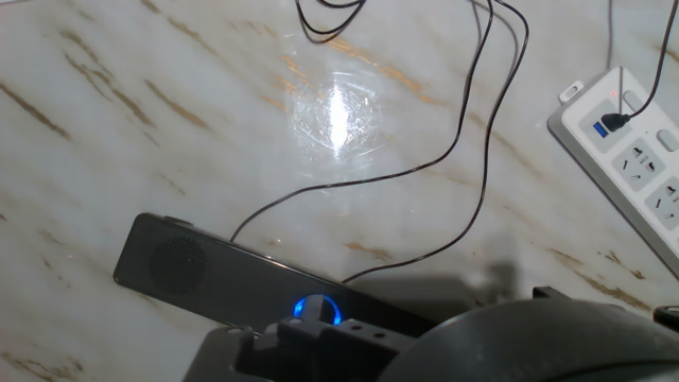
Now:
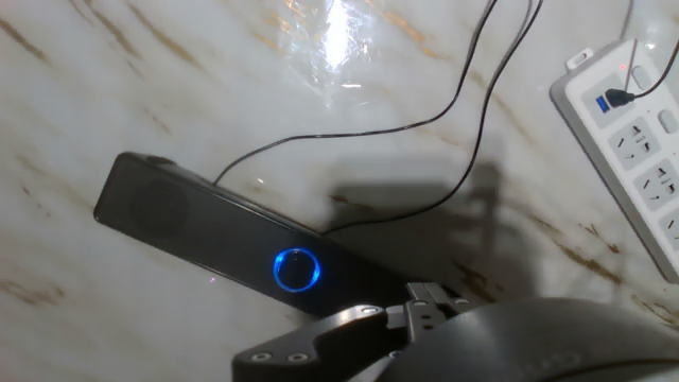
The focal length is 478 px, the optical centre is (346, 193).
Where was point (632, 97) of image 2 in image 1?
[627, 117]
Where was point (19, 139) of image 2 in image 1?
[41, 214]
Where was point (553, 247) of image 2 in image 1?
[575, 278]
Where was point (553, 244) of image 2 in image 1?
[575, 275]
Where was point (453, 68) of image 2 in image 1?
[451, 111]
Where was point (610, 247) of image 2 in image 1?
[634, 274]
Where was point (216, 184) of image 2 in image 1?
[233, 241]
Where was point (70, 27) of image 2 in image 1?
[91, 105]
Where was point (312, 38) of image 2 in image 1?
[316, 96]
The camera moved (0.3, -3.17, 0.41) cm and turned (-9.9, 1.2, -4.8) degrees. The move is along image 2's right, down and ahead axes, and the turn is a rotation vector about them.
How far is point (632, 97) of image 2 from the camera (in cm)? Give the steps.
Same point in image 1: (627, 117)
Lens distortion: small
With the camera's turn undone = (627, 117) rotated by (9.9, -1.2, 4.8) degrees = (633, 55)
Parallax in y = 55 - 97 = -42 px
Pixels from centre = 55 - 193 = -138 px
Depth = (focal length * move down - pixels from centre * move ahead) / parallax = (478 * (-3.17) - (-138) * 0.41) / (-42) = (-1515.26 - (-56.58)) / (-42) = -1458.68 / (-42) = 34.7 cm
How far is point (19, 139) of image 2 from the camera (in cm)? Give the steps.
Same point in image 1: (41, 214)
Lens distortion: small
With the camera's turn undone = (41, 214) rotated by (9.9, -1.2, 4.8) degrees = (26, 104)
Parallax in y = 104 - 139 = -35 px
Pixels from centre = 104 - 193 = -89 px
Depth = (focal length * move down - pixels from centre * move ahead) / parallax = (478 * (-3.17) - (-89) * 0.41) / (-35) = (-1515.26 - (-36.49)) / (-35) = -1478.77 / (-35) = 42.3 cm
